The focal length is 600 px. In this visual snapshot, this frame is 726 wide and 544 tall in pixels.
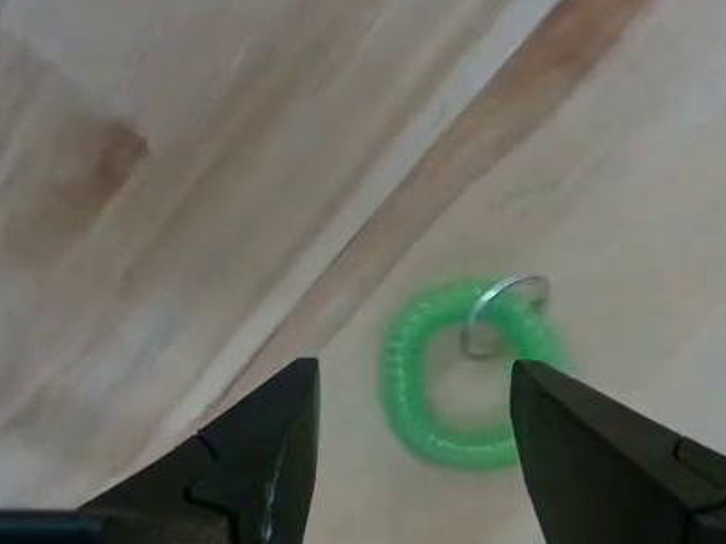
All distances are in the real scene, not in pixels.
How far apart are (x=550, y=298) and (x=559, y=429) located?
0.074m

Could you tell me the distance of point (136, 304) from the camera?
0.434 ft

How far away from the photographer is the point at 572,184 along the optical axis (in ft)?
0.464

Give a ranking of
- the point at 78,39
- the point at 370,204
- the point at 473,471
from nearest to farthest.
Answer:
the point at 78,39
the point at 370,204
the point at 473,471

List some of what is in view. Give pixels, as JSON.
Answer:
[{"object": "green ring", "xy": [467, 375]}]

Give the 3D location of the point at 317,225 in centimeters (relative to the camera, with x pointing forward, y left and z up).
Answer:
(13.4, 1.0, 1.0)

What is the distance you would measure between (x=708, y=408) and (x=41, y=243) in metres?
0.182

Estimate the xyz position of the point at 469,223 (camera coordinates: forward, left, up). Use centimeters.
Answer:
(14.0, -2.5, 1.1)

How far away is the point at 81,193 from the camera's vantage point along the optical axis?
0.402 ft

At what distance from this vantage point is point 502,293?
147mm

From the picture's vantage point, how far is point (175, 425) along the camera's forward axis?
14.4 cm

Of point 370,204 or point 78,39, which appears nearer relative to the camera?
point 78,39

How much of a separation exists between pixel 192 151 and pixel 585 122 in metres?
0.088

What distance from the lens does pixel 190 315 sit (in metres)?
0.135

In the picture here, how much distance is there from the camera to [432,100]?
0.423 feet

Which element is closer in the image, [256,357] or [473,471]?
[256,357]

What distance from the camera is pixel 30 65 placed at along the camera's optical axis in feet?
0.371

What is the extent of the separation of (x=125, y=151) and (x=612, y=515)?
108mm
